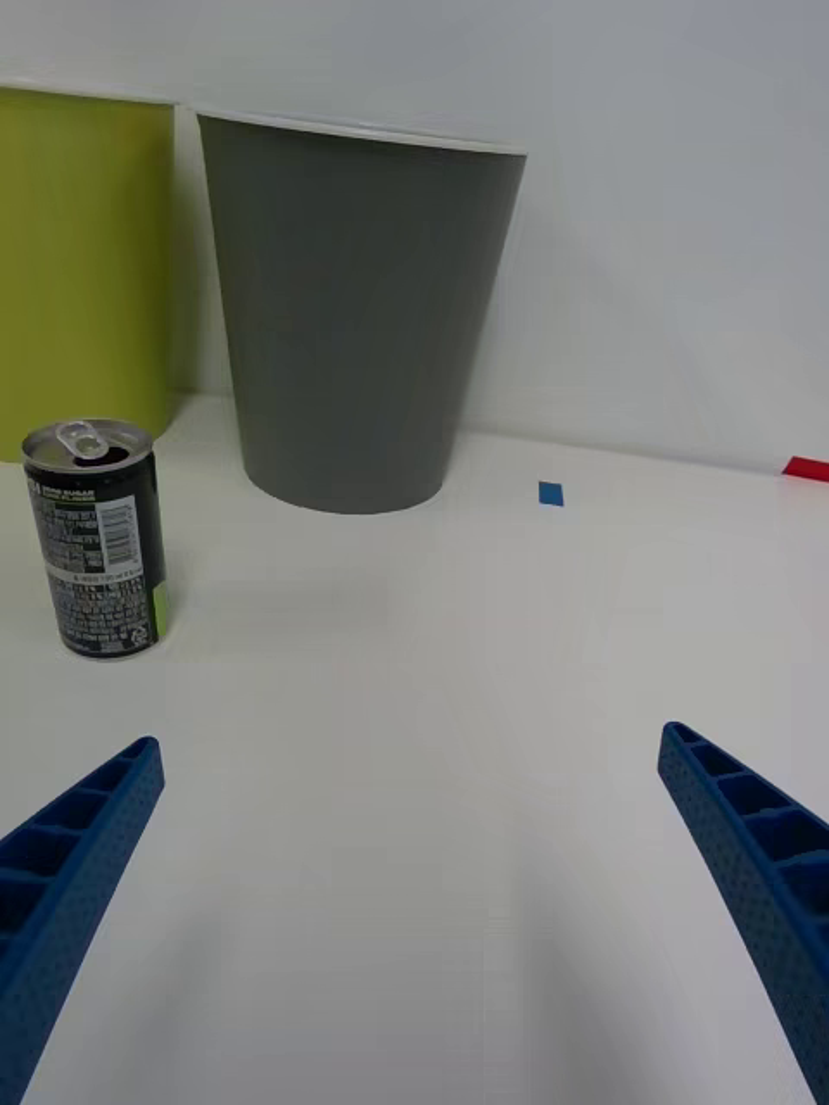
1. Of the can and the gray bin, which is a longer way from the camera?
gray bin
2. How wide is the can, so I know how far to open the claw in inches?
2
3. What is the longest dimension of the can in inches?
4
